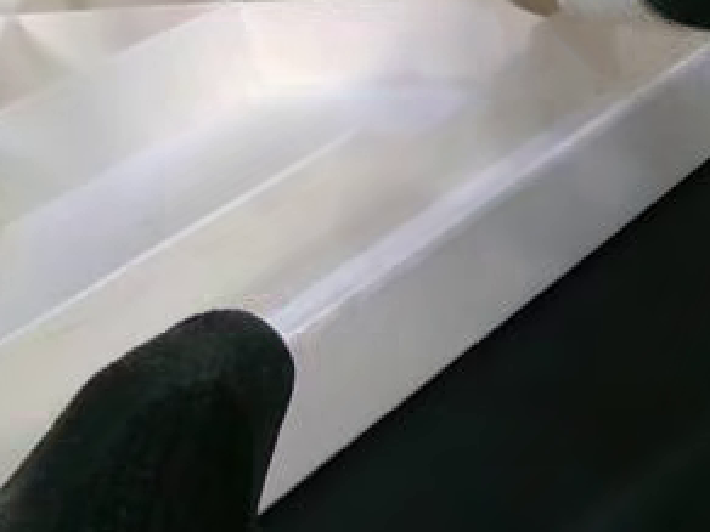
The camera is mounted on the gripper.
Operator: More than 200 mm between the camera and point x=203, y=346? Format: JSON
Robot: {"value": false}
Operator: So how far away from us is point x=397, y=392 in this picture in millimetres? Format: JSON
Robot: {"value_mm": 195}
Operator: What's the depth of point x=130, y=460 in this frame in millimetres? Format: JSON
Robot: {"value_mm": 73}
